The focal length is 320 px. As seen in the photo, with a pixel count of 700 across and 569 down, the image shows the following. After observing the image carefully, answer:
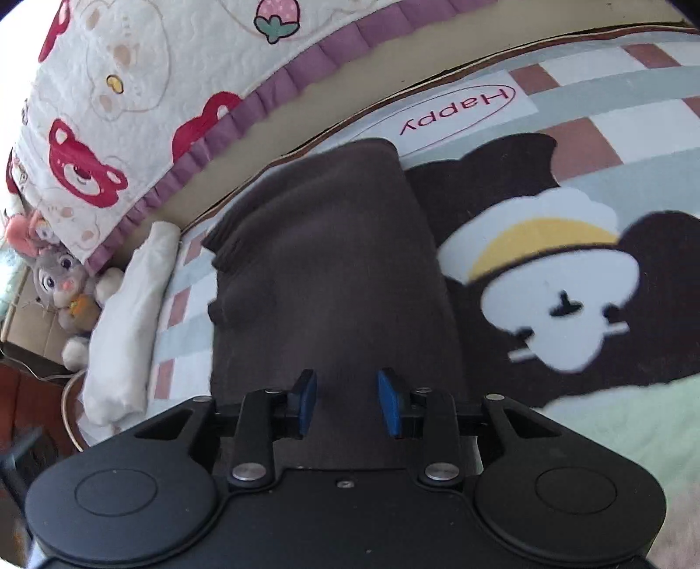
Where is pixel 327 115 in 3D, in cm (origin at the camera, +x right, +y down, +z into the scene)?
(-2.3, -28.3, 43.1)

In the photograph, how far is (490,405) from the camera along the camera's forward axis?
0.280ft

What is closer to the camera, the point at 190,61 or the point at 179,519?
the point at 179,519

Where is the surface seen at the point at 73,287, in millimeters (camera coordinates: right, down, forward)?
(-714, -46, 652)

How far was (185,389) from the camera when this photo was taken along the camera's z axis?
389 mm

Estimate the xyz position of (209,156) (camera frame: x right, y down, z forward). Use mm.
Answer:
(-234, -263, 502)

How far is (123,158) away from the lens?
0.505m

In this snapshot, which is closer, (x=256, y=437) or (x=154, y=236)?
(x=256, y=437)

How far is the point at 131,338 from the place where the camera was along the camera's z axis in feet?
1.601

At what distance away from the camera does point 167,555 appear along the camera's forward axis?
33 millimetres

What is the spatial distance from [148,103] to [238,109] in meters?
0.174

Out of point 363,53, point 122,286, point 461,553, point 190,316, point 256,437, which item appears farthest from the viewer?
point 122,286

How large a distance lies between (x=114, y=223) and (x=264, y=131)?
484 mm

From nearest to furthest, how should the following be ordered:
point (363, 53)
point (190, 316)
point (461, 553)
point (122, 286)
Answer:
point (461, 553) < point (363, 53) < point (190, 316) < point (122, 286)

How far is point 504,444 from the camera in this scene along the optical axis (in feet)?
0.205

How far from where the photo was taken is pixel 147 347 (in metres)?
0.497

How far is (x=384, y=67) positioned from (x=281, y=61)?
0.141 m

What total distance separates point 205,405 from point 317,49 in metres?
0.445

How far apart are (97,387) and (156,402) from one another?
0.154m

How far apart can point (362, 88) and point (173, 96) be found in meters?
0.302

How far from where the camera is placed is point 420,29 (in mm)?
294

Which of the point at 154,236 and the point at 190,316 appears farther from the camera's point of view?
the point at 154,236

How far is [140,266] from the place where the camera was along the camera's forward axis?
1.839ft
